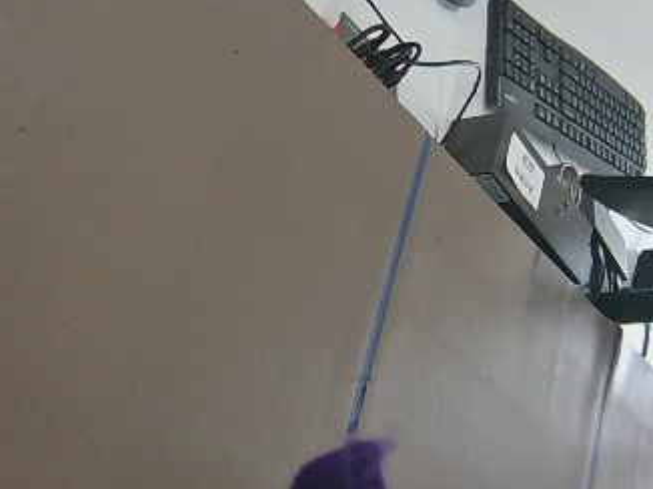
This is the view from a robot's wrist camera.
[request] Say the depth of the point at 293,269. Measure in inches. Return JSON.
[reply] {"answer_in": 25.5}
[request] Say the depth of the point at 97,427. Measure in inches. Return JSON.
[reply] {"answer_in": 20.3}
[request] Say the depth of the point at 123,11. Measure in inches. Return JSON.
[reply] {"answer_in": 21.7}
